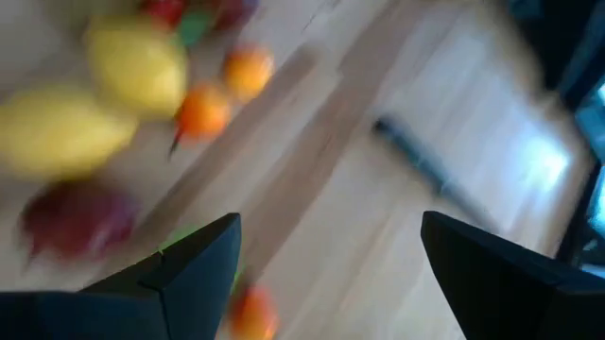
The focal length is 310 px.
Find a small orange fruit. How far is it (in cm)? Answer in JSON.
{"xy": [249, 66], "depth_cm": 19.6}
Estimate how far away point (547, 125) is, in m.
0.386
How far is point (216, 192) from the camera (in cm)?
20.9
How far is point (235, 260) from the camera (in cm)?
9.8
